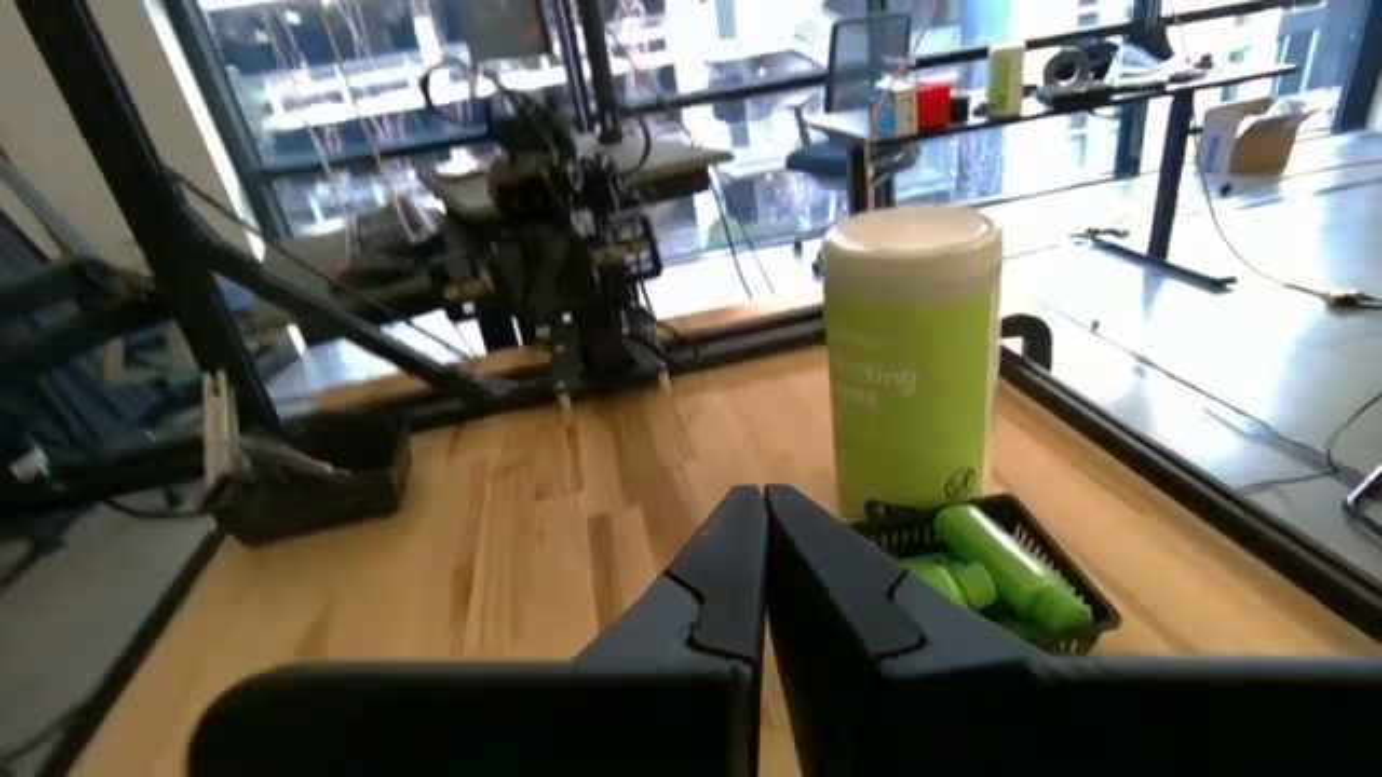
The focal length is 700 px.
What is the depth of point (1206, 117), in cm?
360.8
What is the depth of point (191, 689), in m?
0.455
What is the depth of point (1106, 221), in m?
3.505
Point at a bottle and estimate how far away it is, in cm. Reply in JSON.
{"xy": [1033, 592], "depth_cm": 35.0}
